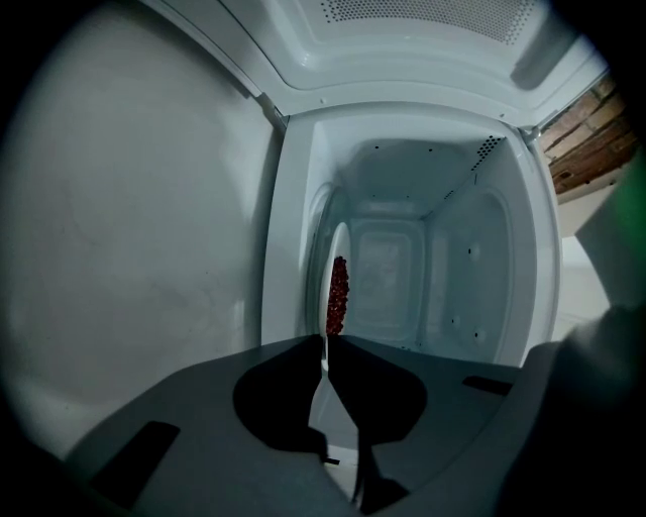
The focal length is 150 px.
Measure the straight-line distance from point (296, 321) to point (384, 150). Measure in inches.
7.5 inches.
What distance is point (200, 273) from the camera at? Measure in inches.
2.9 inches.
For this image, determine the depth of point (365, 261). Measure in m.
0.348 metres.
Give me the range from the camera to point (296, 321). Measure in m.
0.105 metres.
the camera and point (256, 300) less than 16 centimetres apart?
Yep.
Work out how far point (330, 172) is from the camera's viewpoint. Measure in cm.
14.9 centimetres.
